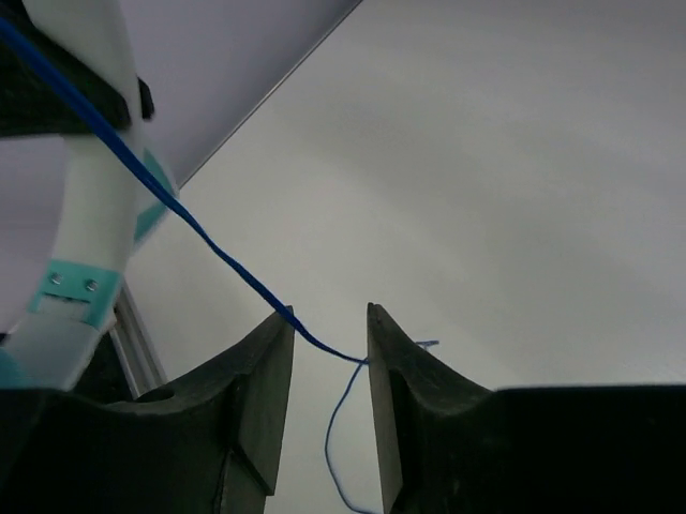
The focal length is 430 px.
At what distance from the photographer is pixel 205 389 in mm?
77

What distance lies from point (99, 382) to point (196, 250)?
189 mm

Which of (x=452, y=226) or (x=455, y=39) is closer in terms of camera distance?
(x=452, y=226)

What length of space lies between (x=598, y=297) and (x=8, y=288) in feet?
2.548

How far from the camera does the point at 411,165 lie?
44.3cm

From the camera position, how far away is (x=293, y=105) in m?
0.591

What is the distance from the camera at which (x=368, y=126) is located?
500 millimetres

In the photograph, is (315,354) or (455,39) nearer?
(315,354)

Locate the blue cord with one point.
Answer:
[215, 250]

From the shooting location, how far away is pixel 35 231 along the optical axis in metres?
0.616

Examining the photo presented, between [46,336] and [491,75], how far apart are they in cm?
45.4

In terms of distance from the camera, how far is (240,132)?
0.626 metres

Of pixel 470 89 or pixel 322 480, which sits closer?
pixel 322 480

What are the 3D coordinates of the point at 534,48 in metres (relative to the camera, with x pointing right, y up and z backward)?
(0.197, 0.220, -0.436)

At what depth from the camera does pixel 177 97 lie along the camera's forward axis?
0.623 m

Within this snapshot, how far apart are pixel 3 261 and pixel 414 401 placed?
752 millimetres

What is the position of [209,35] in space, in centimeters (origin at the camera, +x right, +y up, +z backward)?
(-19.4, 32.2, -60.1)

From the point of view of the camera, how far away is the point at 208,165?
625 mm
